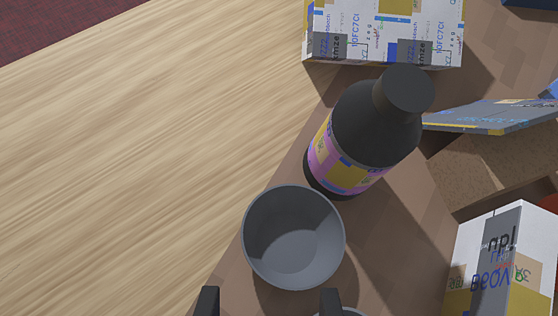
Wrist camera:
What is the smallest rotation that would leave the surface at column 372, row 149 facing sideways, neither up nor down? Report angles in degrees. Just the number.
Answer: 31
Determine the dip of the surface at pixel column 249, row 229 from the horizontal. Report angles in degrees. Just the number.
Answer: 59
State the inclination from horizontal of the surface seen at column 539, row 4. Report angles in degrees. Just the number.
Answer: 90
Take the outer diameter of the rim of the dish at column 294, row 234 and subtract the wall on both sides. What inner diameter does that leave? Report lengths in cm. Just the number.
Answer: 6.7
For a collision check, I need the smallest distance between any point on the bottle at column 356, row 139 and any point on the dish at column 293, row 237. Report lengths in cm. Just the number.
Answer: 0.9
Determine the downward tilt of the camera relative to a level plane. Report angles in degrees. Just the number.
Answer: 65
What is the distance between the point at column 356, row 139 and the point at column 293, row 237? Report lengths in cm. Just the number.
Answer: 9.4
